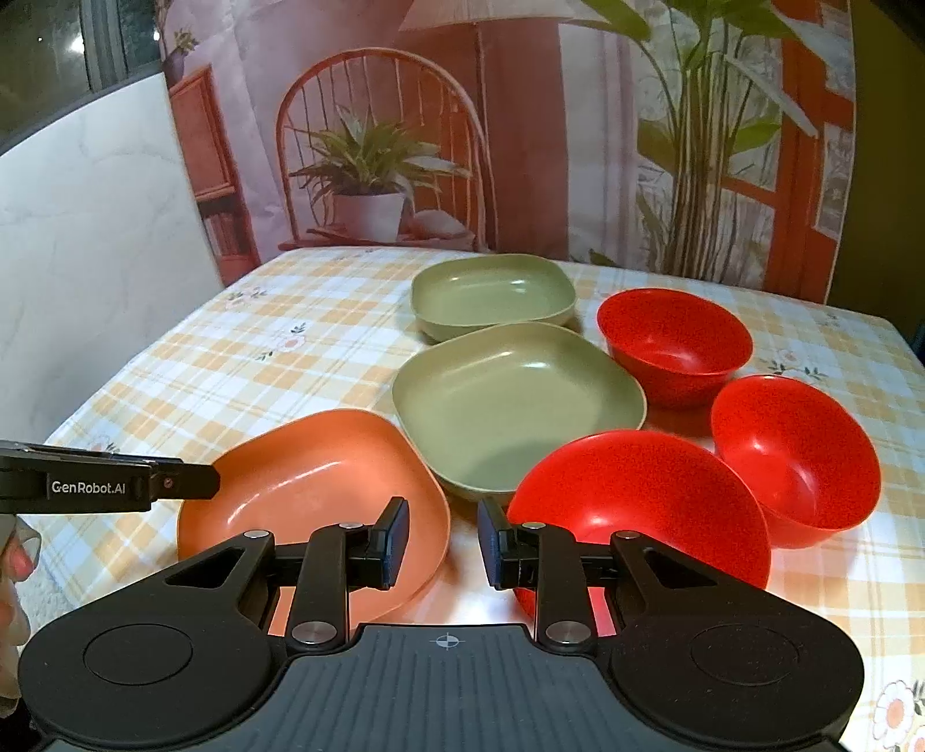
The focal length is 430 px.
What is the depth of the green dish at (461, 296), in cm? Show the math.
True span ~ 15.6 cm
Edge pixels: (411, 305), (571, 282)
Apparent span = sqrt((571 - 411)**2 + (305 - 282)**2) = 162 px
Distance from the camera = focal length * true span / apparent span = 430 * 15.6 / 162 = 41.4 cm
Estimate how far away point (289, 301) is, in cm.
50.6
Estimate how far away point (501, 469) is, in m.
0.26
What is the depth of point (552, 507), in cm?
20.1
